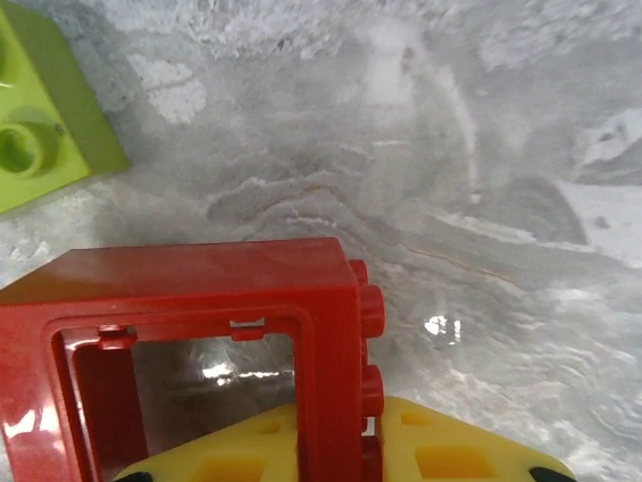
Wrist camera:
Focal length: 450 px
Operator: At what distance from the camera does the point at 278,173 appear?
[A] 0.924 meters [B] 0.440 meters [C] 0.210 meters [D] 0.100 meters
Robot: D
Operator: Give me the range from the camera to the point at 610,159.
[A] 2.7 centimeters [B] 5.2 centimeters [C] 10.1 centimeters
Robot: C
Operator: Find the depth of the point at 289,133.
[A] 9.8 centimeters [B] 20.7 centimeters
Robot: A
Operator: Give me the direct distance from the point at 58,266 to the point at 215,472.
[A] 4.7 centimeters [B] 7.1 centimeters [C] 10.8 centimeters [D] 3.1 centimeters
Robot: A
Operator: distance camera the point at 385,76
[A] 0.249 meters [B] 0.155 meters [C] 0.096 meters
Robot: C
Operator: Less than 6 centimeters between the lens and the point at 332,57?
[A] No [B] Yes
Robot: A
